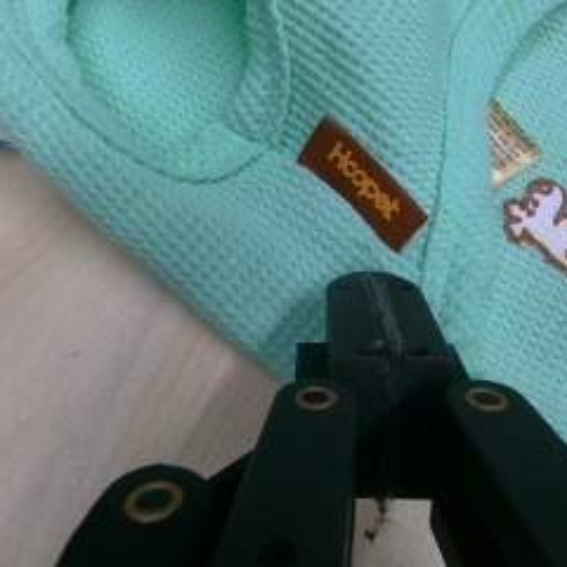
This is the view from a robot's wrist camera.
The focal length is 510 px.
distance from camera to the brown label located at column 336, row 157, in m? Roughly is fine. The brown label located at column 336, row 157 sits about 0.10 m away.
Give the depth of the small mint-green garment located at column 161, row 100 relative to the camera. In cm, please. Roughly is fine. Maybe 10 cm.
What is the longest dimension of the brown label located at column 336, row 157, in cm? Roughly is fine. close to 3 cm
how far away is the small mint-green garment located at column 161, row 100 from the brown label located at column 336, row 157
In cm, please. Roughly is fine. My estimate is 4 cm.
